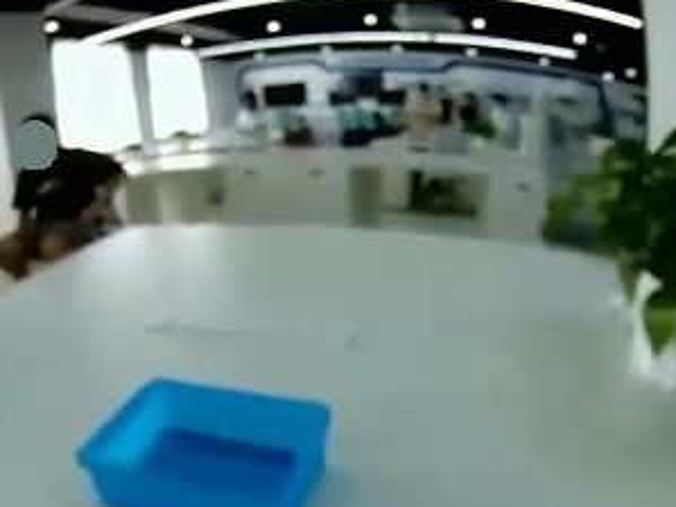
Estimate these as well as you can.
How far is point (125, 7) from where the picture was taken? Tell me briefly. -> I'd estimate 13.7 feet.
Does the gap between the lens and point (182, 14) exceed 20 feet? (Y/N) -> N
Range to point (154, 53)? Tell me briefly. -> It's roughly 16.9 feet from the lens.
